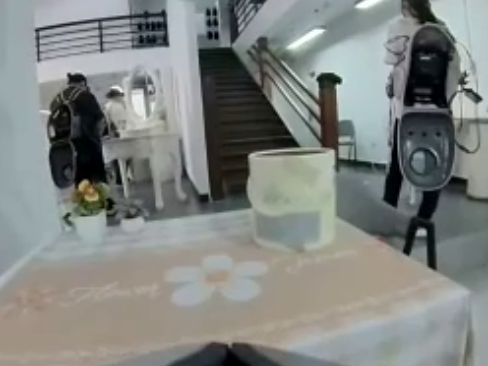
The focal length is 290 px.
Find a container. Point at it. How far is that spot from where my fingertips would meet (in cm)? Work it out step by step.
Where the fingertips would meet: at (214, 337), depth ≈ 10.7 cm
Container: at (292, 195), depth ≈ 52.9 cm
Ahead = object depth - fingertip depth = 52.9 - 10.7 = 42.2 cm
Right of the fingertips ≈ 11.5 cm
Down from the fingertips ≈ -5.7 cm
Straight-line distance = √(ahead² + right² + down²) = √(42.2² + 11.5² + (-5.7)²) = 44.1 cm
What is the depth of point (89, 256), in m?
0.61
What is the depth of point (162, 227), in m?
0.78
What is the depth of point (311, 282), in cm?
44.2
